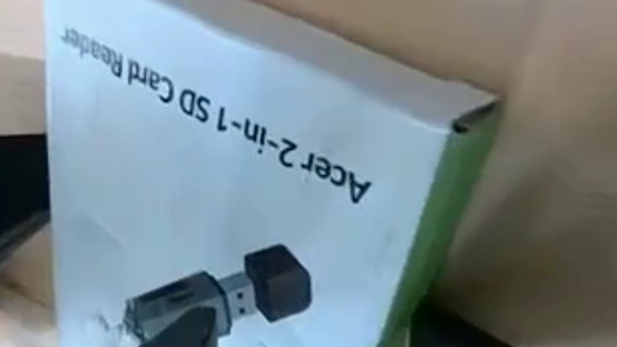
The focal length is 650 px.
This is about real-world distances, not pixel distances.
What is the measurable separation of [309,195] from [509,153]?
0.085 feet

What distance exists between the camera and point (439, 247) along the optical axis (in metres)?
0.090

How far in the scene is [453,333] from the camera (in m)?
0.093

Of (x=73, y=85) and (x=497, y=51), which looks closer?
(x=497, y=51)

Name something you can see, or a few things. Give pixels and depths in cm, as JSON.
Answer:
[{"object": "flat white box", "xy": [225, 205], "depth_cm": 9.7}]

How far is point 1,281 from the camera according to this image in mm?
197

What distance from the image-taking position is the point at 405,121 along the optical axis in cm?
7.5

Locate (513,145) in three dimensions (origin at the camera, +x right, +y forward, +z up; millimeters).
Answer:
(25, 83, 3)

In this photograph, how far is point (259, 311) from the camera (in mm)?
97

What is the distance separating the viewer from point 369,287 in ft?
0.280

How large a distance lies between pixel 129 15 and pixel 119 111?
1.6 cm

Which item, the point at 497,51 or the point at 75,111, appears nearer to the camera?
the point at 497,51

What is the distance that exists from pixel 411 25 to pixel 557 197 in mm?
29

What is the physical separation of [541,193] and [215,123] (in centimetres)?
4.5

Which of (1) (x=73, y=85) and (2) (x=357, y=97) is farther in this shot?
(1) (x=73, y=85)

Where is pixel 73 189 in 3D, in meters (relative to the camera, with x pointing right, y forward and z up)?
(-0.044, 0.120, -0.003)

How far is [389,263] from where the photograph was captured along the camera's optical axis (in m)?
0.083

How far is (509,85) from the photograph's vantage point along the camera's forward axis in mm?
81
